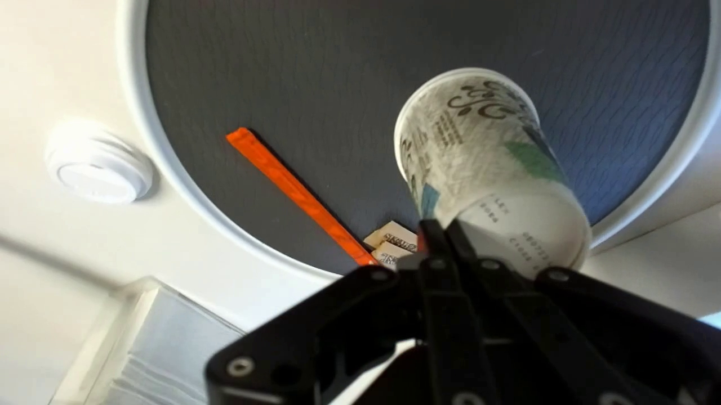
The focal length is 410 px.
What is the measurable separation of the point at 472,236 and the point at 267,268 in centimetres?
41.7

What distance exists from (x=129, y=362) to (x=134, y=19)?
412 millimetres

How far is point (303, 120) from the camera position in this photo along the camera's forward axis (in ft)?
1.122

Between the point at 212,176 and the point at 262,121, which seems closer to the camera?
the point at 262,121

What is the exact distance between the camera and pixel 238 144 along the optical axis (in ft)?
1.177

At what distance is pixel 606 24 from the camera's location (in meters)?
0.274

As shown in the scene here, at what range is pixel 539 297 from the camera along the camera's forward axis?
0.104m

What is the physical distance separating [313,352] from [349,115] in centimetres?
26.4

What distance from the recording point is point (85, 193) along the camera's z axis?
41.8 centimetres

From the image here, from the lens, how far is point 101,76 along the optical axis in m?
0.345

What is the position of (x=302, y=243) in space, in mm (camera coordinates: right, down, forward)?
(-68, 43, 457)

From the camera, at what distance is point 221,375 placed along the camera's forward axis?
8.2 centimetres

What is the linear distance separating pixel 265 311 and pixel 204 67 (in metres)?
0.399

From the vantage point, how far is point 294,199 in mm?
403

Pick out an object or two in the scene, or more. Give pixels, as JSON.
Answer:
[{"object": "paper cup", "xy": [479, 152]}]

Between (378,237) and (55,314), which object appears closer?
(378,237)

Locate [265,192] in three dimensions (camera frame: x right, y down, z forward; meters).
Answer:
(-0.097, -0.012, 0.405)

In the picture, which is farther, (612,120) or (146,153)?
(146,153)
